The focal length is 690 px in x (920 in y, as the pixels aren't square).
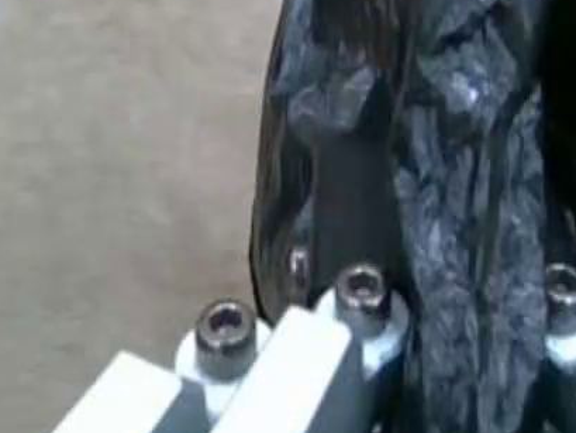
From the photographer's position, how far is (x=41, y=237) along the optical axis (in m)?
0.462

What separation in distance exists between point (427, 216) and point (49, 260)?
0.399 meters

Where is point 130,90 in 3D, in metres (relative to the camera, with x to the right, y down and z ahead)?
(-0.114, -0.070, 0.519)

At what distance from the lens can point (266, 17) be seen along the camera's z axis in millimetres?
572

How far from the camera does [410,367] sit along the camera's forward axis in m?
0.091

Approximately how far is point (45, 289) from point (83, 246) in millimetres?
31

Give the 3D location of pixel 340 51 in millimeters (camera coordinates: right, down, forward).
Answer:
(11, -25, 136)

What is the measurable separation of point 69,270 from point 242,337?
38.7cm

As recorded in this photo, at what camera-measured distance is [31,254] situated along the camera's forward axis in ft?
1.496

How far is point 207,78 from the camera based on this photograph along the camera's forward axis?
0.536 metres

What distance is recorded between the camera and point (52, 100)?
50.3 cm

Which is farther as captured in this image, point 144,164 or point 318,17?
point 144,164

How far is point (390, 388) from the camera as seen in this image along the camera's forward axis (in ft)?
0.312

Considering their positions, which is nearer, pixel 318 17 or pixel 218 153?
pixel 318 17

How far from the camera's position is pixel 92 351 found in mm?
440

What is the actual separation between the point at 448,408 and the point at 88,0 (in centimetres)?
51.0

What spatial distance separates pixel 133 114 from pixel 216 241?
9.7 centimetres

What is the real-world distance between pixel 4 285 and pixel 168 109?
143 millimetres

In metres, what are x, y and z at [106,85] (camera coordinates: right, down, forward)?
(-0.130, -0.072, 0.517)

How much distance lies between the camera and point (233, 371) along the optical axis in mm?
93
